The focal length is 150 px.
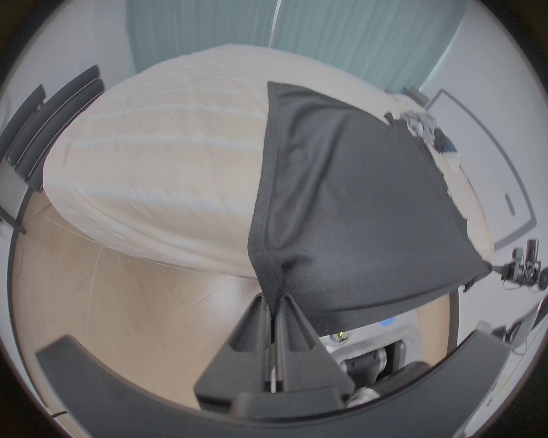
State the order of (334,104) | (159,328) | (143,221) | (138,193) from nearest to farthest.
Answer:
1. (138,193)
2. (143,221)
3. (334,104)
4. (159,328)

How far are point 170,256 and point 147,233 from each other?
0.080 m

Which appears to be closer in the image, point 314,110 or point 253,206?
point 253,206

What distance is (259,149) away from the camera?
0.161 m

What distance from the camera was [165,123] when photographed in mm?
149

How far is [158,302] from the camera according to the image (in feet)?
1.250

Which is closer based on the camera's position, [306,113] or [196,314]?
[306,113]

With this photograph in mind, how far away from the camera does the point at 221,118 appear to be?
17.4 cm

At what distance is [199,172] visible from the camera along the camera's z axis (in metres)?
0.132

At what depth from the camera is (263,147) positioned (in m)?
0.164

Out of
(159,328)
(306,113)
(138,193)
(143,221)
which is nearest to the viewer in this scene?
(138,193)

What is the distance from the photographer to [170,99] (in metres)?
0.178

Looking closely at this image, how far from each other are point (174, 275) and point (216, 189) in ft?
1.536

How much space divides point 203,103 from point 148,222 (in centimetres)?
19.5

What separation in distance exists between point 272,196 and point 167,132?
0.156 meters

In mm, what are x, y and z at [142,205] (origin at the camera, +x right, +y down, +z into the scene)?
(-143, -16, 130)

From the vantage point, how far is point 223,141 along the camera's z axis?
0.156m

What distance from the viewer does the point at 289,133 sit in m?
0.176

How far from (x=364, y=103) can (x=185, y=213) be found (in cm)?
61.6

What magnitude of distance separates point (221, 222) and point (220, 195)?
0.032 m

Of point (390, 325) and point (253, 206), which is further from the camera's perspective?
point (390, 325)

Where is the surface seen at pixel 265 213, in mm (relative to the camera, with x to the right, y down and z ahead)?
(-7, -6, 143)

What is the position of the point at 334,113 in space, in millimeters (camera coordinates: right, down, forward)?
(113, -195, 224)
